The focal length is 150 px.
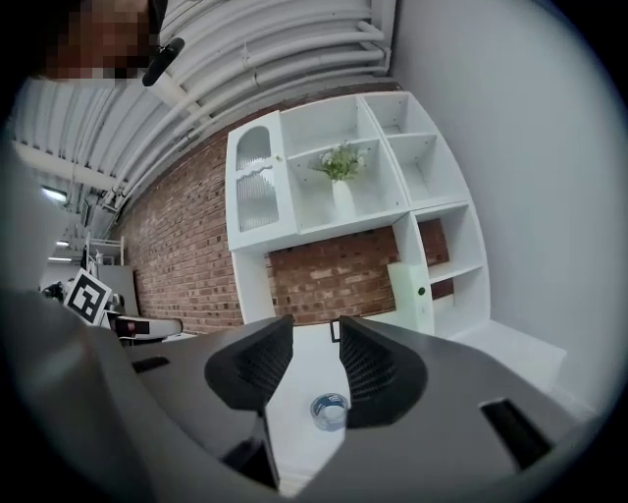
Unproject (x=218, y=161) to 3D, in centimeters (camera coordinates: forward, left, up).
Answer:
(105.2, 84.8, 75.6)

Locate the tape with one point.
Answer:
(330, 410)

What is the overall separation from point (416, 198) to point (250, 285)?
3.090ft

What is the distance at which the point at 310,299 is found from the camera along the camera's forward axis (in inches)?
32.39

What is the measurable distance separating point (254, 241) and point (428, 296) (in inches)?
25.44

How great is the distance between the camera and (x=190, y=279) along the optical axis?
101.7 cm

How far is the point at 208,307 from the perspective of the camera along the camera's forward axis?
96.2cm

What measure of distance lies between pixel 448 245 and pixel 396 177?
45.6 centimetres

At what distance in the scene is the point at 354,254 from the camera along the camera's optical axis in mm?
795

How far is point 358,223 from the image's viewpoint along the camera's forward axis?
53.0 cm

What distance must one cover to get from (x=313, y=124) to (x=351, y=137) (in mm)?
241

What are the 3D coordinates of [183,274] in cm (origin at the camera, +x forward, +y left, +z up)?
(104.0, 115.1, -23.0)

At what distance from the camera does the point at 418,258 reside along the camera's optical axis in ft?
1.540

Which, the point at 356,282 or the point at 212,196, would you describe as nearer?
the point at 356,282

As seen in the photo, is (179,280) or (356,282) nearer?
(356,282)

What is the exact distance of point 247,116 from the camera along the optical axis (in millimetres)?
1056

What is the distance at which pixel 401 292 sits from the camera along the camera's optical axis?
0.541 metres

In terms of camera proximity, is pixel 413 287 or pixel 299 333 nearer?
pixel 413 287
